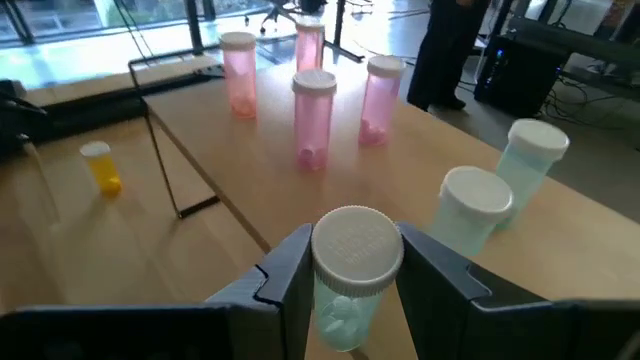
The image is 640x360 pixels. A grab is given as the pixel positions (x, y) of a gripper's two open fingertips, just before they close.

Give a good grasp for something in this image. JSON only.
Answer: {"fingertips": [[80, 176], [126, 162]]}

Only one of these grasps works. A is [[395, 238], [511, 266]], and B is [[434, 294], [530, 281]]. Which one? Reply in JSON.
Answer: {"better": "A", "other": "slips"}

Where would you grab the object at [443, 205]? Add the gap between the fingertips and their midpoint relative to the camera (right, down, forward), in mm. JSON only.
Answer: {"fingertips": [[404, 210], [509, 265]], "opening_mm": 49, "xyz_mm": [57, 25, 145]}

